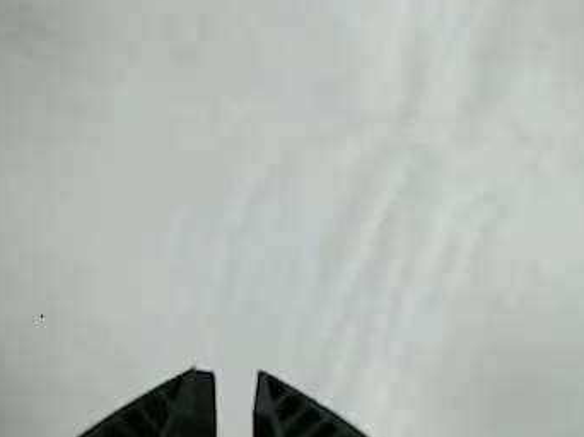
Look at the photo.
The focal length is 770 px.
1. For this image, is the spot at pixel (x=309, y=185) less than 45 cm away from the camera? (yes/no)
yes
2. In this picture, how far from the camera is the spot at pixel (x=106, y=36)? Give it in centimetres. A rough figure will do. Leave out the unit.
21
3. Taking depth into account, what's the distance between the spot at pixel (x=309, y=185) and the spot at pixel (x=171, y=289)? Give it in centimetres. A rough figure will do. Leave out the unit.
5
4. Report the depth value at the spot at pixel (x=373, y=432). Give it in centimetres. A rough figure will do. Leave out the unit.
22
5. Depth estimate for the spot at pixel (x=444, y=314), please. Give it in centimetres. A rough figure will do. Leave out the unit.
22
